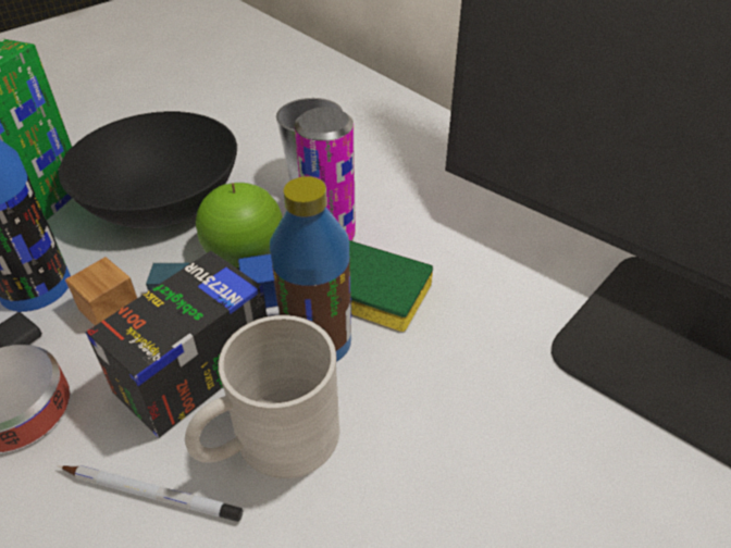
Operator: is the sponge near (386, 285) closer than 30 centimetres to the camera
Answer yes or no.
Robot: no
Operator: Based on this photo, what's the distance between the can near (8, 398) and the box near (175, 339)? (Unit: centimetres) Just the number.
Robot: 14.1
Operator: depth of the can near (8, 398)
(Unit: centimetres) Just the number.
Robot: 47.8
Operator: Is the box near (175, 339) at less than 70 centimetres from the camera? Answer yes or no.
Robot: yes
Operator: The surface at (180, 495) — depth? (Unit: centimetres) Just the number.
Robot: 45.1
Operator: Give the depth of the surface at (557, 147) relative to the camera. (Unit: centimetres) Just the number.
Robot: 52.5
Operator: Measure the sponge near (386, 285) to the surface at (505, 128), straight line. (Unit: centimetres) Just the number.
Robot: 16.6
